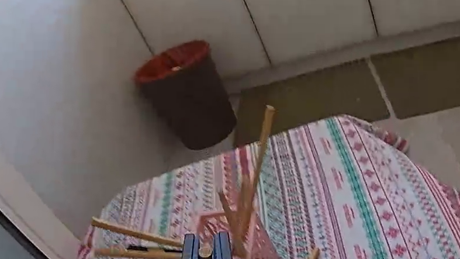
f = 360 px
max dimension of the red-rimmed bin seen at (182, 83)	15 in
